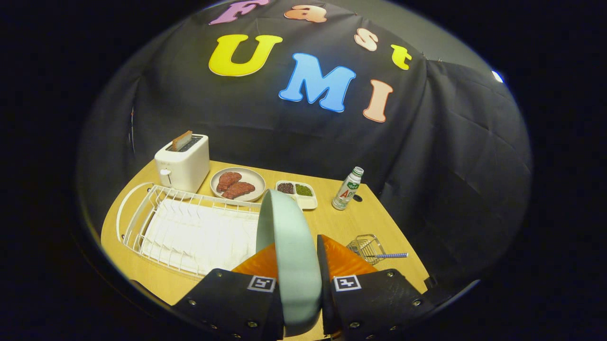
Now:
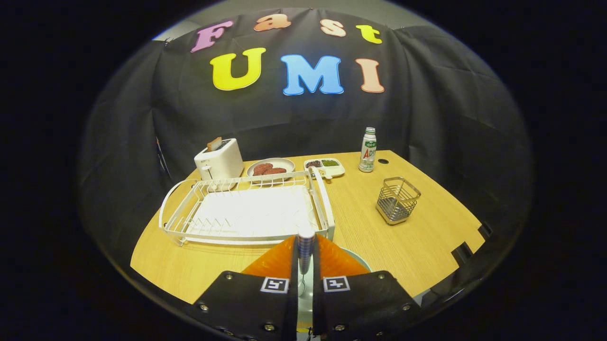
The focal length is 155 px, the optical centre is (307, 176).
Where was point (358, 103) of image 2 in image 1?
[353, 127]
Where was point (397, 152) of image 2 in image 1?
[372, 187]
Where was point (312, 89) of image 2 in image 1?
[311, 99]
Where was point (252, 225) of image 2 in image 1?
[207, 256]
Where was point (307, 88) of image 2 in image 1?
[306, 97]
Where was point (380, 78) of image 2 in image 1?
[386, 107]
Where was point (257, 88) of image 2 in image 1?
[253, 82]
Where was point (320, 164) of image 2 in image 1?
[293, 189]
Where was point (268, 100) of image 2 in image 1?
[259, 98]
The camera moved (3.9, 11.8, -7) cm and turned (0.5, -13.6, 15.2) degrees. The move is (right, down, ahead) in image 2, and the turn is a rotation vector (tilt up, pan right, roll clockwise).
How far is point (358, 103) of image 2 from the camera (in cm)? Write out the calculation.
Match in image 1: (353, 127)
Lens distortion: too large to triangulate
Depth ≈ 80.5 cm
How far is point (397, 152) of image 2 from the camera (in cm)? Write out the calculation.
Match in image 1: (372, 187)
Lens distortion: too large to triangulate
Depth ≈ 101.1 cm
